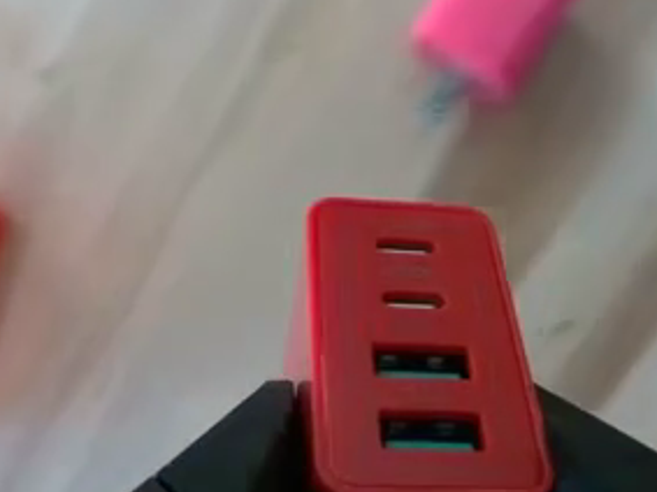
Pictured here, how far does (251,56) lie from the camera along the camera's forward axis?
259 millimetres

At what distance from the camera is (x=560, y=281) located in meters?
0.24

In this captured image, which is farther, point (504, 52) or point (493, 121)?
point (493, 121)

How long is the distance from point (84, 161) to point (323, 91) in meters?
0.09

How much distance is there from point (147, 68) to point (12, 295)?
0.315ft

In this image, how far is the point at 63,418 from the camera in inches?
10.58

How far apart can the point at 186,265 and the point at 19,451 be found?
0.10 metres

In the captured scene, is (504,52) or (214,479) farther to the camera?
(504,52)

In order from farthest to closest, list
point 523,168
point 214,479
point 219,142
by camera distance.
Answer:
point 219,142
point 523,168
point 214,479

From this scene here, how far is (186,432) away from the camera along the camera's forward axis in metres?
0.26

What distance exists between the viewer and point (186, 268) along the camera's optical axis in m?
0.26

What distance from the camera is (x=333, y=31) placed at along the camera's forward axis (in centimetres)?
25.4

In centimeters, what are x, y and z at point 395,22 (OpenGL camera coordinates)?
(2.2, 7.3, -25.0)

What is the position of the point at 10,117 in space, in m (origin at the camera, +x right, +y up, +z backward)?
(-0.116, 0.047, -0.276)

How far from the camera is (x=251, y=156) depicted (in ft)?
0.85

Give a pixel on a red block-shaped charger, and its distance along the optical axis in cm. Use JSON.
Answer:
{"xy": [416, 372], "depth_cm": 8.9}

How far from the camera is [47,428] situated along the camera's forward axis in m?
0.27

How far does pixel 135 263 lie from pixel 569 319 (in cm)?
14.8
